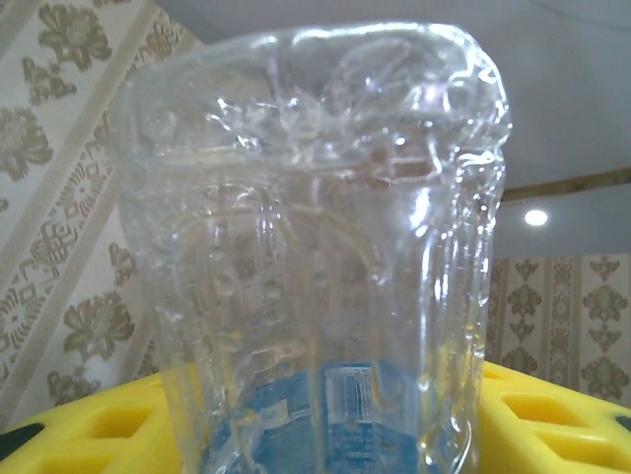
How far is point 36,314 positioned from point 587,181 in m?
2.57

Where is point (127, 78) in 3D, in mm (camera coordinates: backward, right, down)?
(-434, -218, -181)

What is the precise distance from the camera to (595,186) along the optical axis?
2113mm

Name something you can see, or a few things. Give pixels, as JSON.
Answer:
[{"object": "crushed clear bottle", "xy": [315, 257]}]

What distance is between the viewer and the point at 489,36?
1.36 meters

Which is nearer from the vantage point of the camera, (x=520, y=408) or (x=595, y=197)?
(x=520, y=408)

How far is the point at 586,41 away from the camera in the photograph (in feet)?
4.34

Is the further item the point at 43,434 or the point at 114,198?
the point at 114,198

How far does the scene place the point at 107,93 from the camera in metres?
0.42

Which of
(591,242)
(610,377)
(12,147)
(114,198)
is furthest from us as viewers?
(591,242)

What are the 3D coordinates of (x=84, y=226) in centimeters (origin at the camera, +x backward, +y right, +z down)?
(-39.3, -24.2, -1.1)

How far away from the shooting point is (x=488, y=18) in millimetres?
1303

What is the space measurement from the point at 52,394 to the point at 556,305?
2.744 ft

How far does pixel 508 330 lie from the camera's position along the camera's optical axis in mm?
811

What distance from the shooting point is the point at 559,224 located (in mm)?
2185

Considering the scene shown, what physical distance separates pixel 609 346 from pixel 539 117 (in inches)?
52.93

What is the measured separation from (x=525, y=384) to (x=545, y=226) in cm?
251.8

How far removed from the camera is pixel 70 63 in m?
0.40
